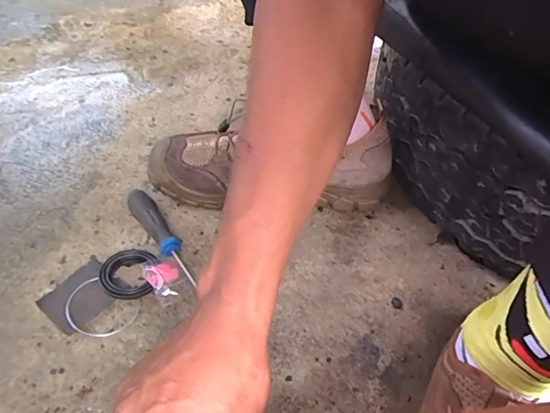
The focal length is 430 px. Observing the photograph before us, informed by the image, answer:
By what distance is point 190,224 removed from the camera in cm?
49.7

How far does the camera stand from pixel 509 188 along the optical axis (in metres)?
0.375

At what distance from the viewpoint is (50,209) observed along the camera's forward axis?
19.73 inches

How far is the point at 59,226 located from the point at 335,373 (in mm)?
337

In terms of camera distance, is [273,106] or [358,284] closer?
[273,106]

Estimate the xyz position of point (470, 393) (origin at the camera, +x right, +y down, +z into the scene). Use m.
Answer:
(0.122, 0.117, 0.271)

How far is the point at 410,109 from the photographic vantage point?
458mm

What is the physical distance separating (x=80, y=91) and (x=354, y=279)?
0.503m

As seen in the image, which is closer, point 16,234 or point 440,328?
point 440,328

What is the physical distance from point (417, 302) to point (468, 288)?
0.062m

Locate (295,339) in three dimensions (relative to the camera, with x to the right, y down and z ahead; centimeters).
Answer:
(1.9, 12.4, 40.3)

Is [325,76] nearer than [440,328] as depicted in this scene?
Yes

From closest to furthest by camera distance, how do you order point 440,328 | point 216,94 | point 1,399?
point 1,399 → point 440,328 → point 216,94

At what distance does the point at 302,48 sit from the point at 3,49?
0.688 meters

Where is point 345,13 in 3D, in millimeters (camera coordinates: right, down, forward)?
(48, -133, 298)

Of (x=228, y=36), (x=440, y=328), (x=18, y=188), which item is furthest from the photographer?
(x=228, y=36)

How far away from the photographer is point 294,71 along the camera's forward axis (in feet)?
0.961

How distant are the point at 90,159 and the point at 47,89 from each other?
0.182 m

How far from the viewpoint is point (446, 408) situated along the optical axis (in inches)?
11.14

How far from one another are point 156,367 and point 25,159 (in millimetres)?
424

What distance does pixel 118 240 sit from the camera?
0.476 metres

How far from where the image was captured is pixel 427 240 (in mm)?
493

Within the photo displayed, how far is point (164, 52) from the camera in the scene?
2.534ft
